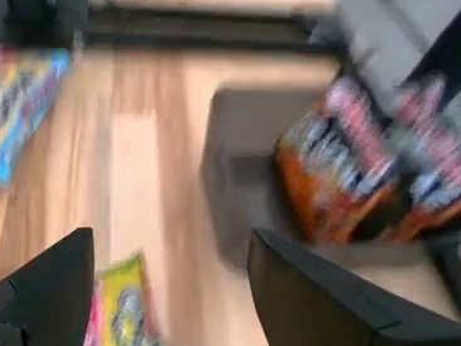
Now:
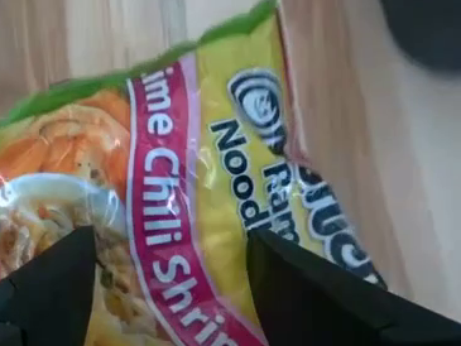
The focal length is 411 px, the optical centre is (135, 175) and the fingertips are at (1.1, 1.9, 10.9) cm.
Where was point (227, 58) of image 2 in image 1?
[118, 281]
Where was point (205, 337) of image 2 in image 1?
out of view
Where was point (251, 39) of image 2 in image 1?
[126, 276]
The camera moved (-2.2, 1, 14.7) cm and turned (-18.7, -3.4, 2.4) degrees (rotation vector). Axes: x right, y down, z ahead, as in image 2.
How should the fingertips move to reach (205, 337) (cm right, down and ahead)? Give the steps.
Same point in image 1: out of view, so can't triangulate
Depth by eye ≈ 9.5 cm
Right of the camera = (x - centre x) * depth / focal length = (205 - 135) * 9.5 / 411 = 1.6 cm
Down from the camera = (y - centre y) * depth / focal length = (337 - 175) * 9.5 / 411 = 3.7 cm
From the fingertips = (right, down, depth) - fingertips = (1.6, 3.7, 9.5) - (1.1, 1.9, 10.9) = (0.5, 1.8, -1.4) cm
Between the fingers? maybe
